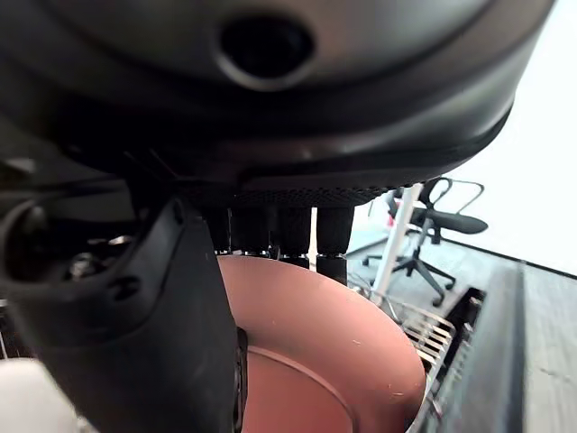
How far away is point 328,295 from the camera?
4.18 inches

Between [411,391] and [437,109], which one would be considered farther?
[411,391]

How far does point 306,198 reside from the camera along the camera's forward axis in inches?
3.09

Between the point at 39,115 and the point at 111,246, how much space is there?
2.4 centimetres

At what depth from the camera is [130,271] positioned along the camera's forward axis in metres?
0.045

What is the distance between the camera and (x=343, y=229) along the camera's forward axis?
0.125 meters

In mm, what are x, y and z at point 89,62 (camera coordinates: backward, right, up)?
(-41, -30, 25)

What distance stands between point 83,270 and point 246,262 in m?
0.070

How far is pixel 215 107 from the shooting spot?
0.049 meters

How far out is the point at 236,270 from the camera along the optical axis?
11.3cm

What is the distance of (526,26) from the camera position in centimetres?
4.3

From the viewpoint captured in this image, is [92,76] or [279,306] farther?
[279,306]

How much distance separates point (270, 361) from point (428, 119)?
10.9 centimetres

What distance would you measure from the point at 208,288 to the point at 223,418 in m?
0.039

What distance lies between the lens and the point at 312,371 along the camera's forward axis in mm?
112

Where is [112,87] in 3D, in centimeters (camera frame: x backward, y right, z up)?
(-4.4, -2.9, 2.3)

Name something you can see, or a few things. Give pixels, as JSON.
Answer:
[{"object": "round pink plate", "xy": [334, 361]}]

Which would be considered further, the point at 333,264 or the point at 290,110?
the point at 333,264
